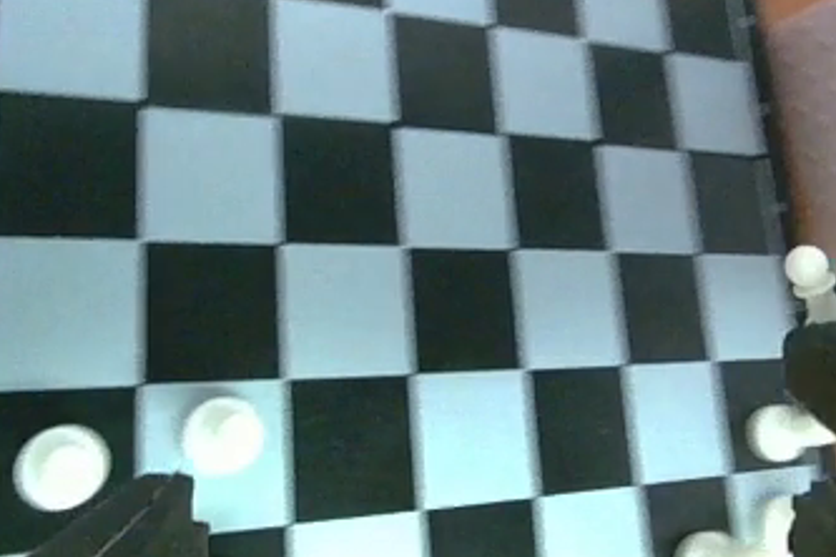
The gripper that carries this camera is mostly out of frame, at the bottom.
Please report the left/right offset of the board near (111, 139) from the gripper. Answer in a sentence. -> It comes to 0.087 m to the left.
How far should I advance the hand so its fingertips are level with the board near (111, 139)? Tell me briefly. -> Approx. 0.131 m.
